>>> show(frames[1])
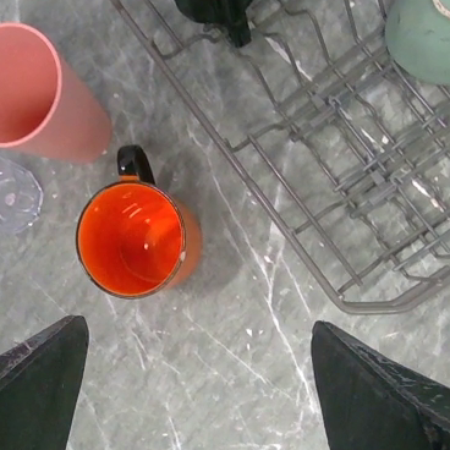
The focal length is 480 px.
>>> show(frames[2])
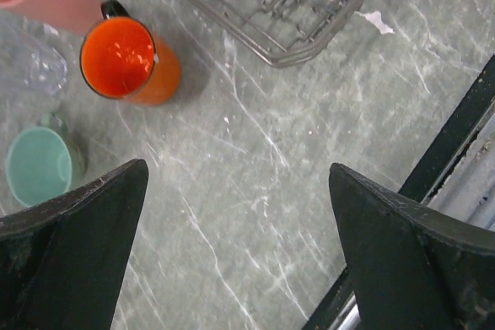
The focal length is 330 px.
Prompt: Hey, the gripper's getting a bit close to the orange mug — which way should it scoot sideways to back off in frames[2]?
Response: Right.

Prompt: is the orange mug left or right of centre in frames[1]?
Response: Left.

